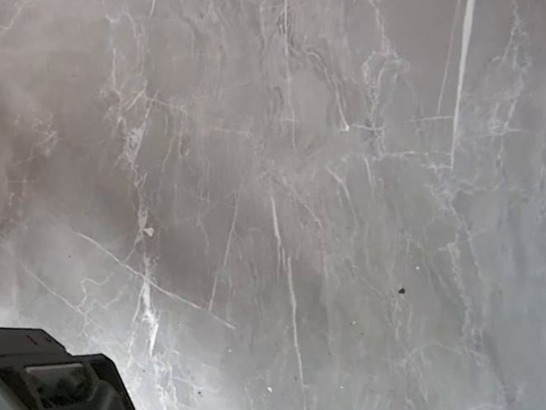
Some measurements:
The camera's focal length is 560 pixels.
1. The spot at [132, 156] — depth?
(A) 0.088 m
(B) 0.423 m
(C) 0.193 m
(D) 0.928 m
B
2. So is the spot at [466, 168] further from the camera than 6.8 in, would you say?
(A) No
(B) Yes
B
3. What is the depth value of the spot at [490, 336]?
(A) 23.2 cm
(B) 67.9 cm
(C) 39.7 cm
C
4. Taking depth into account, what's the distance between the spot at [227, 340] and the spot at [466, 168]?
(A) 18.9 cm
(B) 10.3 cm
A
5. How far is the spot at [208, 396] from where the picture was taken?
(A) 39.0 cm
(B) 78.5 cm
A
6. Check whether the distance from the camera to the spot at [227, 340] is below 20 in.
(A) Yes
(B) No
A
